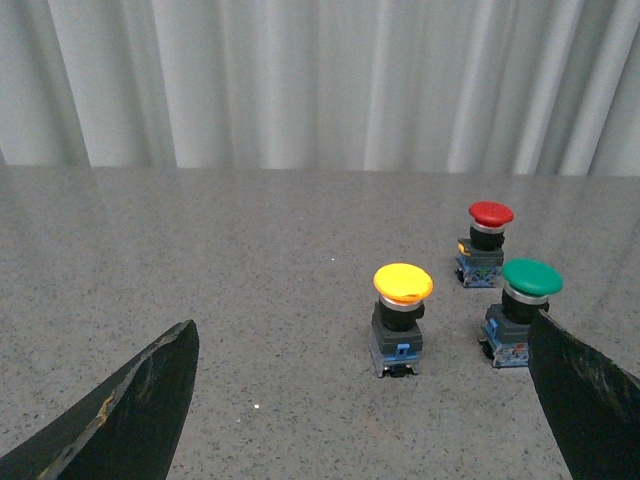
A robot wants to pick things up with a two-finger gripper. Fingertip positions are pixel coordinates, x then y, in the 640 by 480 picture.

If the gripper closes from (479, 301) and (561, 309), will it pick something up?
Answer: Yes

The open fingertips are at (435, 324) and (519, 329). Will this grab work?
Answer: No

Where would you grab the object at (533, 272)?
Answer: [[477, 294], [567, 322]]

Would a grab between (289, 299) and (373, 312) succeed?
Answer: No

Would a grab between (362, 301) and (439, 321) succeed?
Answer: Yes

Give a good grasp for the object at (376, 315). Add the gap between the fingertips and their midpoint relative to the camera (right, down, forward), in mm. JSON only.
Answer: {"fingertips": [[354, 309], [443, 324]], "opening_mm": 60, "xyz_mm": [53, 48, 270]}

